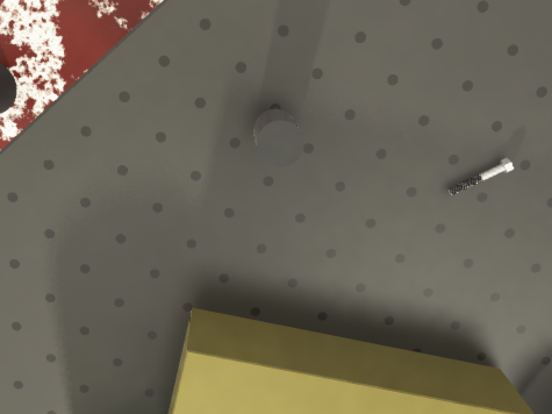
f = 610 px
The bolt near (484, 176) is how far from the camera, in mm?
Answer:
374 mm.
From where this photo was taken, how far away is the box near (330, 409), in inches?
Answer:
14 in.
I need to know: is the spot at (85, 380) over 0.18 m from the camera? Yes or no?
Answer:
Yes.
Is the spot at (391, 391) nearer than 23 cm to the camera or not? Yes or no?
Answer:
No.
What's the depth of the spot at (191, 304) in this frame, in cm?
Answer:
39 cm.
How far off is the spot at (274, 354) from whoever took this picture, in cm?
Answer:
36 cm.
